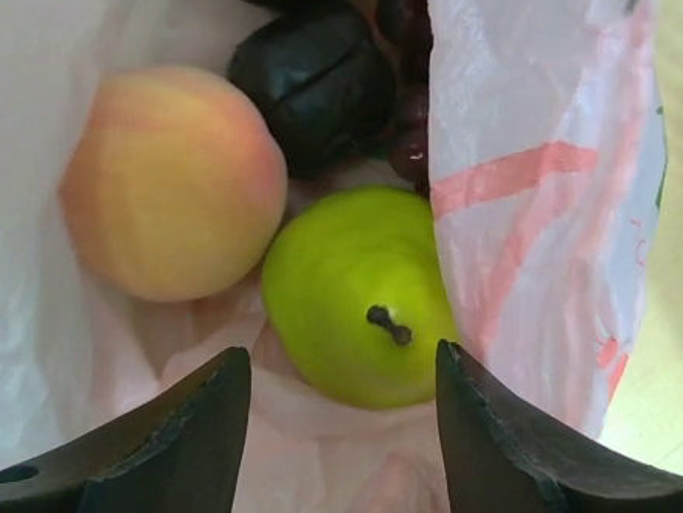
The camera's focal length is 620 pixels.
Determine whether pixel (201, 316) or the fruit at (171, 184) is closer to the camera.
The fruit at (171, 184)
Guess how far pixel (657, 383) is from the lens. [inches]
9.2 inches
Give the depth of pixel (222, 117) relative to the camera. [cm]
18.8 centimeters
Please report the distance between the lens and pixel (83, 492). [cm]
6.6 centimeters
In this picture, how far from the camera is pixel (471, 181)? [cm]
14.4 centimeters
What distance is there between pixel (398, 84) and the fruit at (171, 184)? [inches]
4.0 inches
